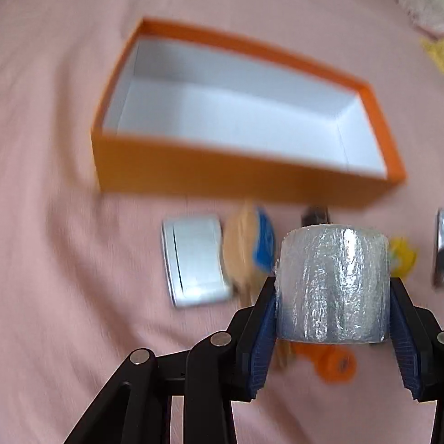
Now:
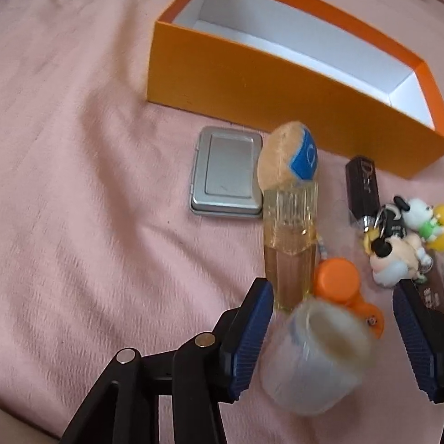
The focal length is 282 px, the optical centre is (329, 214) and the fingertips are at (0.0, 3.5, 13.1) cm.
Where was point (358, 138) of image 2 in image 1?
[308, 192]
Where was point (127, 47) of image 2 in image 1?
[69, 137]
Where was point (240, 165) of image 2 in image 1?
[206, 252]
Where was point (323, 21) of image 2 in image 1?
[264, 61]
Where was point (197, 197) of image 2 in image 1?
[176, 294]
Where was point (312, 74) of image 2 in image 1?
[258, 161]
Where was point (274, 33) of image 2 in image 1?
[213, 79]
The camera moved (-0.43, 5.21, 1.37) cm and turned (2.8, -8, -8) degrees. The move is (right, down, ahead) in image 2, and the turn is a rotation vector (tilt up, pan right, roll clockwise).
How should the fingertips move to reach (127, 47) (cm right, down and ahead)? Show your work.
In image 1: (69, 137)
Lens distortion: too large to triangulate
Depth: about 15.3 cm
Right of the camera: about -16.3 cm
Down from the camera: about -13.6 cm
Offset = (right, down, depth) - fingertips = (-16.3, -13.6, 15.3) - (0.0, 3.5, 13.1) = (-16.3, -17.1, 2.2) cm
Between the fingers? no
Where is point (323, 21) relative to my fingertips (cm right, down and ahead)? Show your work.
In image 1: (264, 61)
Lens distortion: too large to triangulate
Depth: about 22.3 cm
Right of the camera: about -0.5 cm
Down from the camera: about -18.5 cm
Offset = (right, down, depth) - fingertips = (-0.5, -18.5, 22.3) - (0.0, 3.5, 13.1) = (-0.5, -22.0, 9.2) cm
Between the fingers? no
